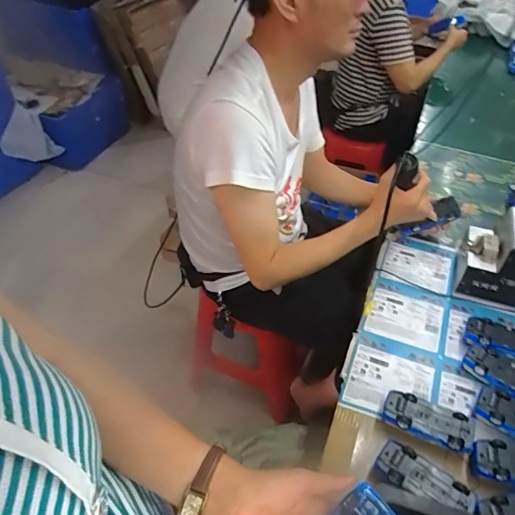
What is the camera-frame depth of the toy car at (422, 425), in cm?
64.0
